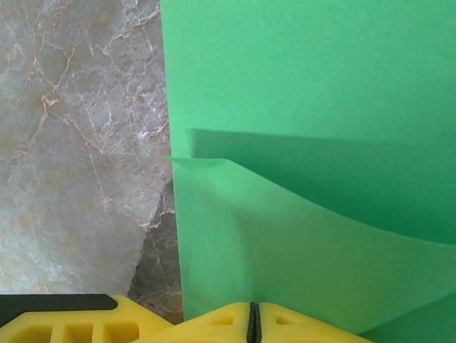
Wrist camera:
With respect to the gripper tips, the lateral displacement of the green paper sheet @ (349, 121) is 0.018 m to the right.
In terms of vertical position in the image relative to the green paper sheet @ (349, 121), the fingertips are further down.
